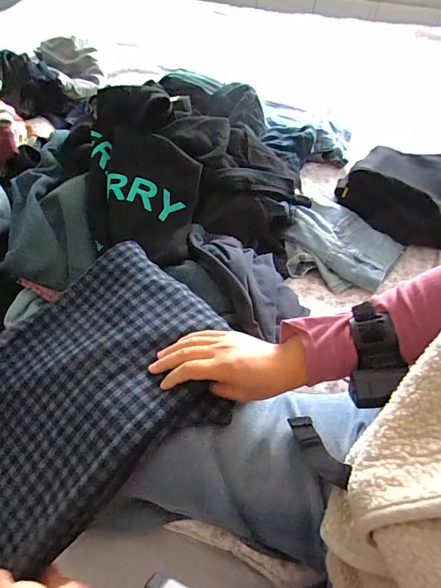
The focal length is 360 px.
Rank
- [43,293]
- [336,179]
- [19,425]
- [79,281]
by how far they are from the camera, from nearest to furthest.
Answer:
1. [19,425]
2. [79,281]
3. [43,293]
4. [336,179]

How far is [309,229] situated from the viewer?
74.7 centimetres

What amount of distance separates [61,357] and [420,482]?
368mm

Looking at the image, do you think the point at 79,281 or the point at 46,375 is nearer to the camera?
the point at 46,375

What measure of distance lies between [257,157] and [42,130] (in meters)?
0.59

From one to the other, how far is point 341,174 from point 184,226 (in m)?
0.51

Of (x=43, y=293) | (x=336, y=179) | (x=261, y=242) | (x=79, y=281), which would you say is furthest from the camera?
(x=336, y=179)

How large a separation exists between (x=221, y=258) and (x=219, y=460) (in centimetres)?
29.8

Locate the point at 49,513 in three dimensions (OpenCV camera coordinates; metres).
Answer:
(-0.173, 0.221, 0.330)

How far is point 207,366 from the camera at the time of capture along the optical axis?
1.227ft

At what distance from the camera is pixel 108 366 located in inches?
15.75

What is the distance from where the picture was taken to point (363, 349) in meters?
0.38

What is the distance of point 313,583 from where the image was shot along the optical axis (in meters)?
0.44

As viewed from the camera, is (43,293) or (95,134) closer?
(43,293)

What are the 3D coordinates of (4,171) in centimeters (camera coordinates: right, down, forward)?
(-47.6, -26.8, 74.6)

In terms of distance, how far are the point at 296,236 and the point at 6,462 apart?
0.61 metres

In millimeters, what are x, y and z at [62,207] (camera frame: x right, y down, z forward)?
(-279, -151, 607)

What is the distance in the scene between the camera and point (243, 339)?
0.42m

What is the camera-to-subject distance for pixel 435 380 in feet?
0.86

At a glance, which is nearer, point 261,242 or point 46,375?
point 46,375

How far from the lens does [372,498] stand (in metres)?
0.24

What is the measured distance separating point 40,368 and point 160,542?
0.26 metres

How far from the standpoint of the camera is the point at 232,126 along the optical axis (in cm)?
75.5
